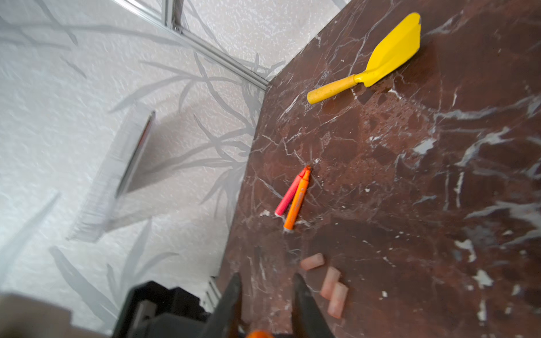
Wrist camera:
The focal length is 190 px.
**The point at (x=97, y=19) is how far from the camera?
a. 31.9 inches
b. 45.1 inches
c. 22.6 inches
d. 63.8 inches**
c.

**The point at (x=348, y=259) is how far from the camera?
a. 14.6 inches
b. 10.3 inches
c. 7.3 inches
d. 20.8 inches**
b.

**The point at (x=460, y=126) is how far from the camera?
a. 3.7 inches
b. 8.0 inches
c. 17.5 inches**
b.

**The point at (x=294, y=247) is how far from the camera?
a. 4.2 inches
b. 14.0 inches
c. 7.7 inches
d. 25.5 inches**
b.

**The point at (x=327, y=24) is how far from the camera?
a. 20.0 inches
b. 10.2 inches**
a.

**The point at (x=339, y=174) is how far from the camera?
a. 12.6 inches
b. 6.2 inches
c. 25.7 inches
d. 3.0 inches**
a.

